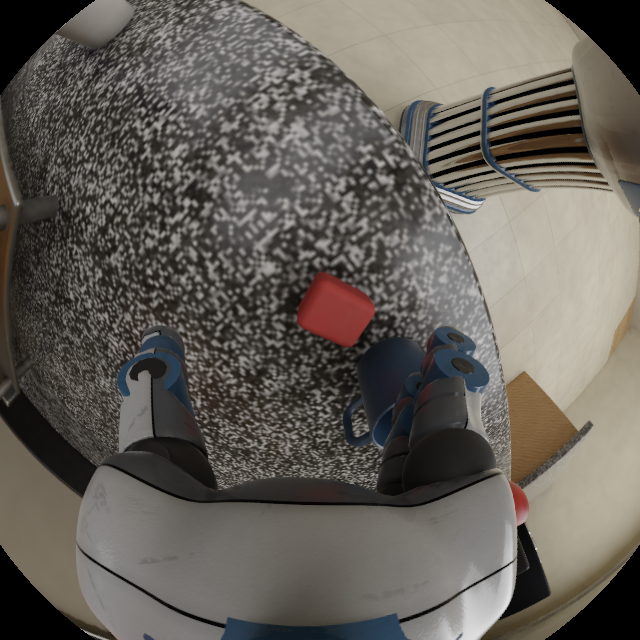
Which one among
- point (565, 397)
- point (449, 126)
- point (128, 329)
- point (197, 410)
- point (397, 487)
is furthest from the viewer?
point (565, 397)

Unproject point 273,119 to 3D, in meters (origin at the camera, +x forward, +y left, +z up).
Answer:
(0.156, 0.042, 0.182)

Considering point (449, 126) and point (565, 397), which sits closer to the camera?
point (449, 126)

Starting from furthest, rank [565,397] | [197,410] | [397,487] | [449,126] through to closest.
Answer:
1. [565,397]
2. [449,126]
3. [197,410]
4. [397,487]

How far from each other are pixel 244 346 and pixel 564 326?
9.112ft

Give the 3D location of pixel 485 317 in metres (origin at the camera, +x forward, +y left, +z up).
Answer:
(0.255, -0.216, 0.003)

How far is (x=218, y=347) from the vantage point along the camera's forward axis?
258 mm

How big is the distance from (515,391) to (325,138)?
2.384m

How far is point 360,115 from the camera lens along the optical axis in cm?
15.7

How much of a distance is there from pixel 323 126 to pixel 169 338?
0.208 meters

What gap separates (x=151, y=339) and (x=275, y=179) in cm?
17.0

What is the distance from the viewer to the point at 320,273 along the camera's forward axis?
0.698 feet

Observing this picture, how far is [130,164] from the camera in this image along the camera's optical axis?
0.511ft

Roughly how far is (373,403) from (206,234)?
0.225m

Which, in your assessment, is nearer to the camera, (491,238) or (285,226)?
(285,226)

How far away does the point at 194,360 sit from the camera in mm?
265

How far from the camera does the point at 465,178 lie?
637 mm

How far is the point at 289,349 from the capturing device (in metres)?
0.262

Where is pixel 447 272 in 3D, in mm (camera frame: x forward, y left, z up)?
(228, -139, 52)

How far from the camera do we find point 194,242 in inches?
8.02

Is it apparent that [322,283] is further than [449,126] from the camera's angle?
No

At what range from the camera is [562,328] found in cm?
144.2

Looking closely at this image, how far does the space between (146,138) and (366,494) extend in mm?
313
